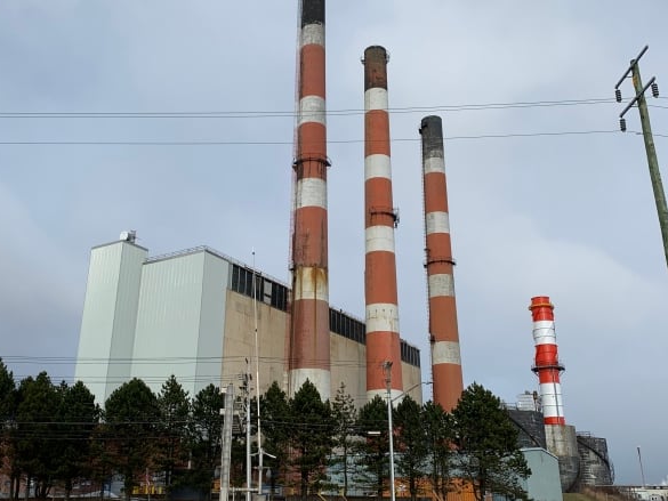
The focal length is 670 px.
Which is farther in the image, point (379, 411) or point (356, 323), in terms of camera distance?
point (356, 323)

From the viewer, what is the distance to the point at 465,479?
45.9 meters

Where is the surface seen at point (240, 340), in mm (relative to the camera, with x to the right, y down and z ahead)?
(-8385, 8067, 59606)

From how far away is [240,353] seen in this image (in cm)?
5920

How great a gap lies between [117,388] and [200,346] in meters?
7.47

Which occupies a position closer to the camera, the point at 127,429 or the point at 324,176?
the point at 127,429

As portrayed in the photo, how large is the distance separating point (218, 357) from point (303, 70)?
98.4ft

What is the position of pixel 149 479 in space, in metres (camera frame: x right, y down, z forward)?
(-13.29, 16.48, 47.61)

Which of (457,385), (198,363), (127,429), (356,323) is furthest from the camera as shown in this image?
(356,323)

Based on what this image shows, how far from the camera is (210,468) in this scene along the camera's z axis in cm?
4594

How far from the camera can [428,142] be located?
7557cm

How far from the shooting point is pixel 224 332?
57813 mm

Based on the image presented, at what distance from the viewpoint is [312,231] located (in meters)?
61.2

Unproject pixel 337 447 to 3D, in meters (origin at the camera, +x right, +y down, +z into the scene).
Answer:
(0.25, 14.97, 50.79)

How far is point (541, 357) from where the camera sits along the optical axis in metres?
79.9

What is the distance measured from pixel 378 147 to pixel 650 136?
48.6 meters

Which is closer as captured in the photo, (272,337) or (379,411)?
(379,411)

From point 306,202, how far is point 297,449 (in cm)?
2418

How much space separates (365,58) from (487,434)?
43.6m

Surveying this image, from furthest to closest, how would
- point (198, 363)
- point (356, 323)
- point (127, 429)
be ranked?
point (356, 323), point (198, 363), point (127, 429)

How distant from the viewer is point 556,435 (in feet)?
259

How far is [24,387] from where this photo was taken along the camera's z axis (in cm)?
4783

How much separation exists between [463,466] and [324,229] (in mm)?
25400
